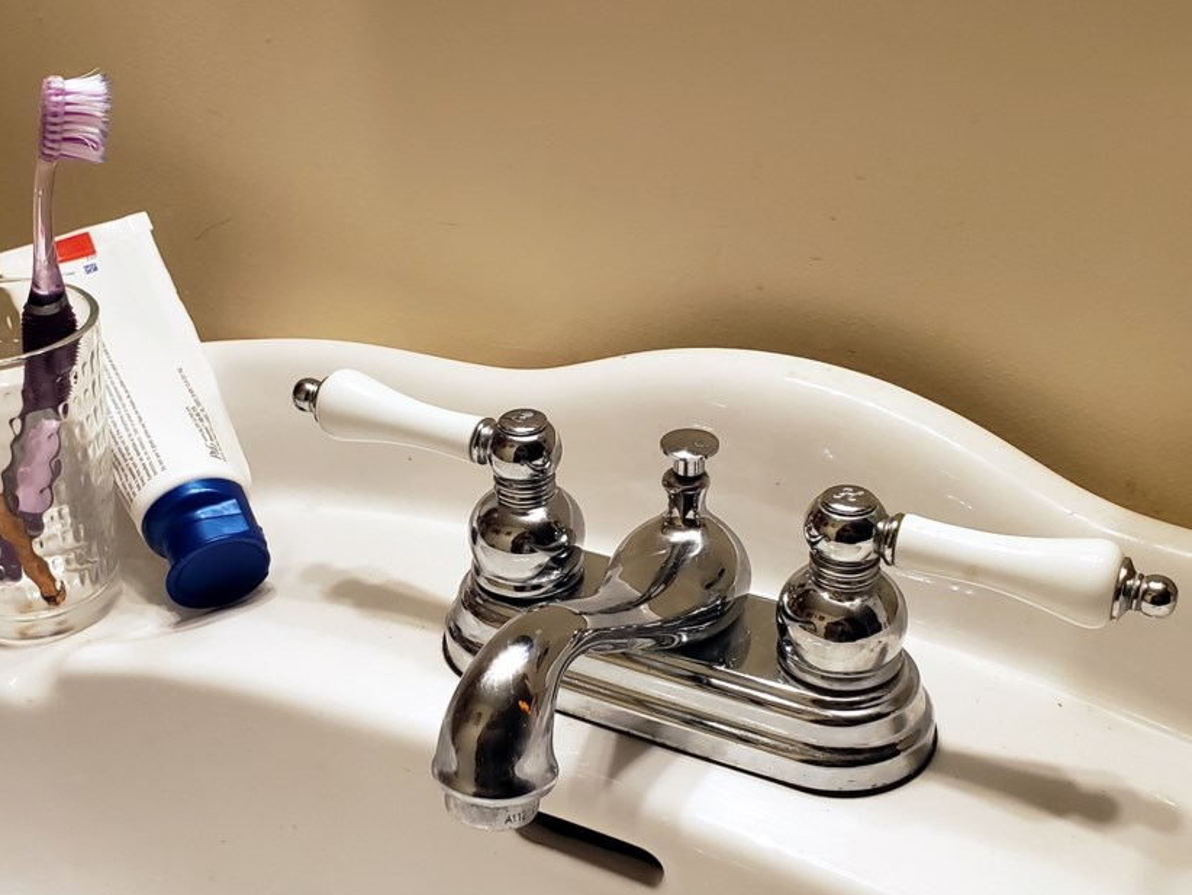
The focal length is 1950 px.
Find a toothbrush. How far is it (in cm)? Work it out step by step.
Position in the image: (51, 299)
Edge pixels: (16, 578), (77, 77)
Apparent span = √((77 − 16)² + (578 − 77)²) = 505 px
Real span ≈ 15.5 cm
Depth = focal length × real span ÷ apparent span = 1950 × 15.5 ÷ 505 = 59.9 cm
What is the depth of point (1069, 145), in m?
0.562
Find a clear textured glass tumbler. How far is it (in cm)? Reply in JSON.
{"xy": [9, 457], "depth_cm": 61.1}
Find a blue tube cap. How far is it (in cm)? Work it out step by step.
Position in the image: (208, 543)
Edge pixels: (181, 485), (234, 601)
Apparent span = √((234 − 181)² + (601 − 485)²) = 128 px
Real span ≈ 4.1 cm
Depth = focal length × real span ÷ apparent span = 1950 × 4.1 ÷ 128 = 62.5 cm
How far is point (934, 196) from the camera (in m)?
0.584
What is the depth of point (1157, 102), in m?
0.547
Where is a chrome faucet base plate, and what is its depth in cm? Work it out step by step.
Position in the image: (731, 701)
Edge pixels: (444, 631), (931, 753)
Apparent span = √((931 − 444)² + (753 − 631)²) = 502 px
Real span ≈ 14.3 cm
Depth = focal length × real span ÷ apparent span = 1950 × 14.3 ÷ 502 = 55.5 cm
